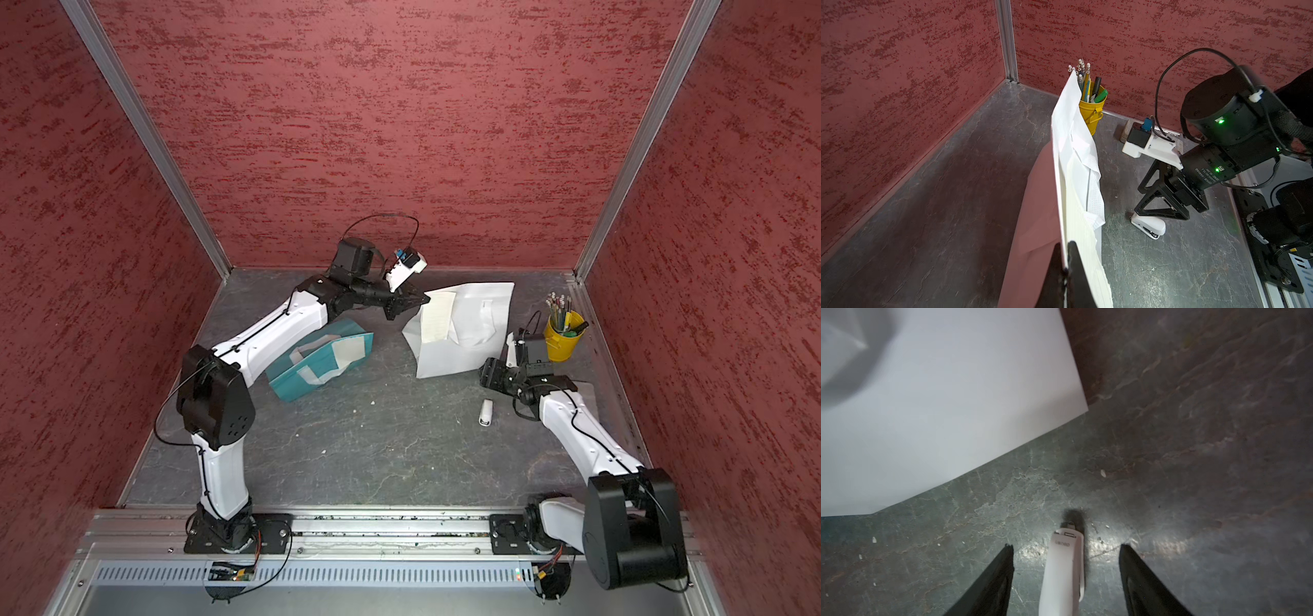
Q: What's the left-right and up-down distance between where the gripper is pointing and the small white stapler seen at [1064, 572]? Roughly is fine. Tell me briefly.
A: Jog 0 centimetres left and 3 centimetres down.
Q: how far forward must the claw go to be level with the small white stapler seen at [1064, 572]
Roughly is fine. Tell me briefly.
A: 1 centimetre or so.
